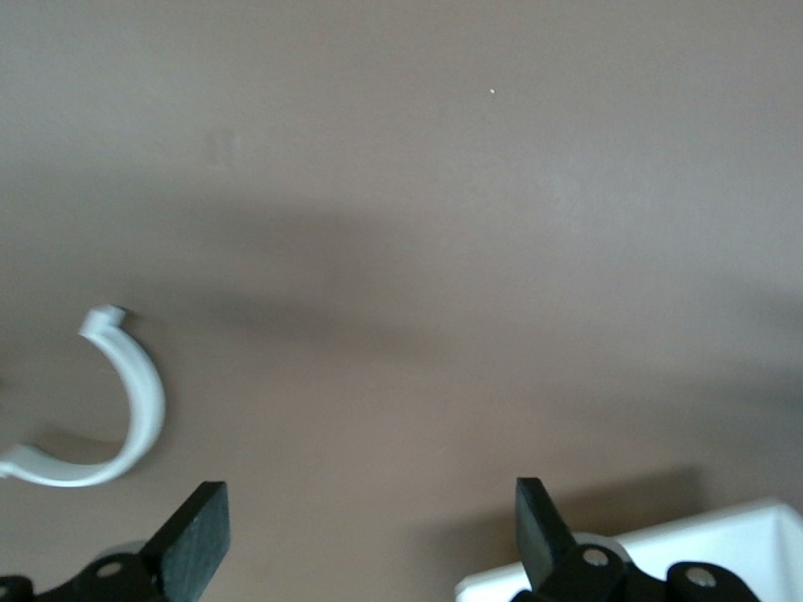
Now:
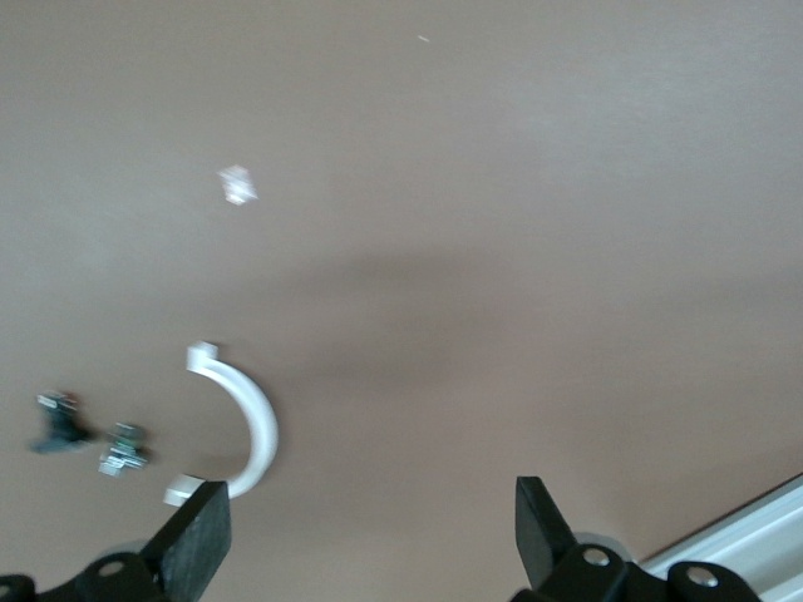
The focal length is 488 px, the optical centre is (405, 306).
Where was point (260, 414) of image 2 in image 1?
[149, 408]
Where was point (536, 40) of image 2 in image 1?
[597, 142]
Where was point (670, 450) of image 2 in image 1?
hidden
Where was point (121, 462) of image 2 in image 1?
out of view
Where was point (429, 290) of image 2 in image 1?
[391, 343]
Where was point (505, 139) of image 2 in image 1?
[528, 224]
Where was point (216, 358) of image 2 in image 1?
[119, 325]
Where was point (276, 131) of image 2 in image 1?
[292, 109]
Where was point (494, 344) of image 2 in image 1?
[435, 420]
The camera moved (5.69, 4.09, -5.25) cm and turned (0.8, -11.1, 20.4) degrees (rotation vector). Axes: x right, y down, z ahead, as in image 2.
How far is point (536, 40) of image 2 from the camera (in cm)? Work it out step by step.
In image 1: (597, 142)
Lens distortion: small
With the camera's turn undone = (597, 142) rotated by (-0.8, 11.1, -20.4) degrees = (635, 57)
Disparity in x = 635 - 536 = 99 px
Pixels from centre = 635 - 405 = 230 px
Depth = (focal length × move right - pixels from centre × move ahead) / disparity = (488 × 5.69 - 230 × (-5.25)) / 99 = (2776.72 - (-1207.5)) / 99 = 3984.22 / 99 = 40.2 cm
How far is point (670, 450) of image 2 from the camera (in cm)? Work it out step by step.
In image 1: hidden, so can't triangulate
Depth by eye ≈ 47.0 cm
